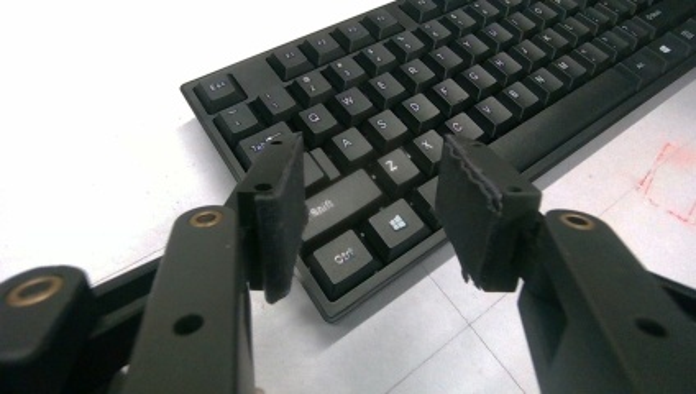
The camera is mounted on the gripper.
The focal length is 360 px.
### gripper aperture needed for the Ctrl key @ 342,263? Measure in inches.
It measures about 0.8 in.

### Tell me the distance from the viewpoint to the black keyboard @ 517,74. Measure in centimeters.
17.7 cm.

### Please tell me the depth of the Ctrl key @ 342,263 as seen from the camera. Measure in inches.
Somewhere near 4.9 in.

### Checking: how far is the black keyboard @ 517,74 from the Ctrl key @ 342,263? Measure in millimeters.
Just about 132 mm.

